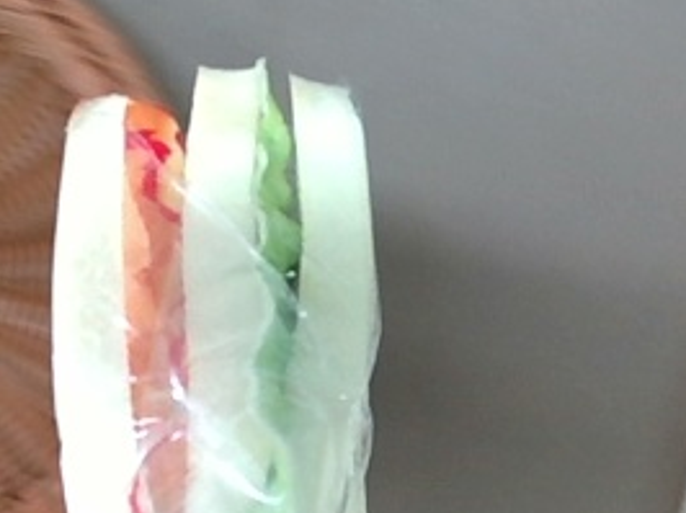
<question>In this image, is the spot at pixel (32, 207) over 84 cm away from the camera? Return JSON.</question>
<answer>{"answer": false}</answer>
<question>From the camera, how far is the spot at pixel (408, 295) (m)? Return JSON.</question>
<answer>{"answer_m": 0.409}</answer>
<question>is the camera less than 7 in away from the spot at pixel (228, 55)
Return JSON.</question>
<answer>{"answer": false}</answer>
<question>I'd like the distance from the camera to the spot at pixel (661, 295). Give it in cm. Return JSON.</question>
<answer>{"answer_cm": 40.6}</answer>
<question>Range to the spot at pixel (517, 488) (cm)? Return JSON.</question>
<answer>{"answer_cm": 42.1}</answer>
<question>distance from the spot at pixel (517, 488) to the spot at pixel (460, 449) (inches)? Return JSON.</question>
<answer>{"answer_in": 1.1}</answer>
